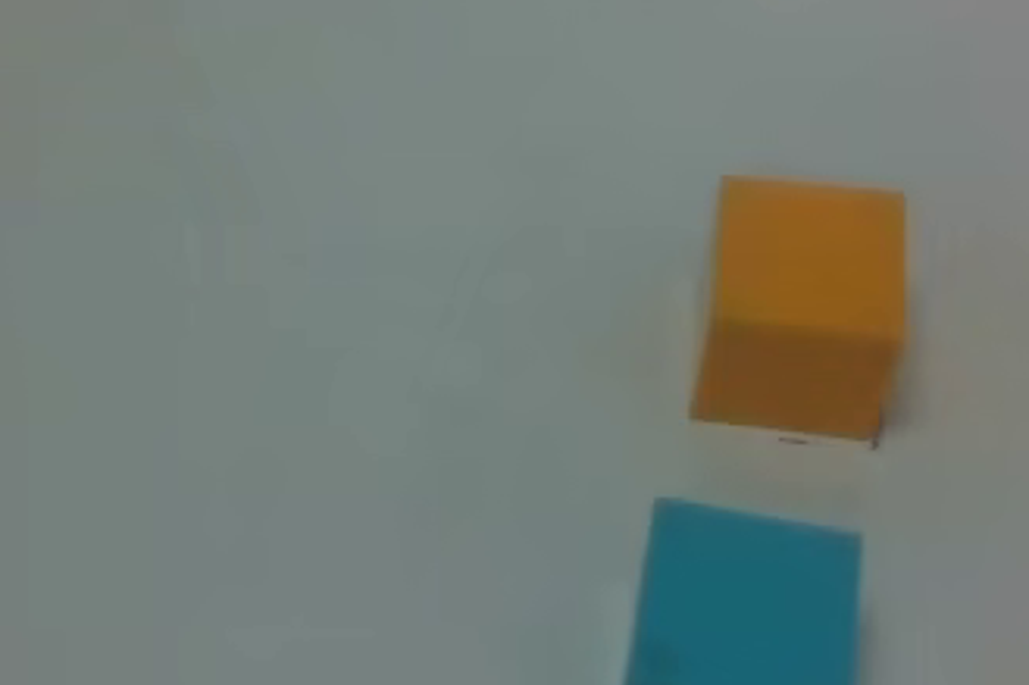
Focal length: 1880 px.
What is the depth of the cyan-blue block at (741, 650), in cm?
34.3
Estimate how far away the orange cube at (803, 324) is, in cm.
40.9
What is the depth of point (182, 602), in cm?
39.7
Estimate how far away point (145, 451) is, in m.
0.42
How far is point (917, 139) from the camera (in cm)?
47.3
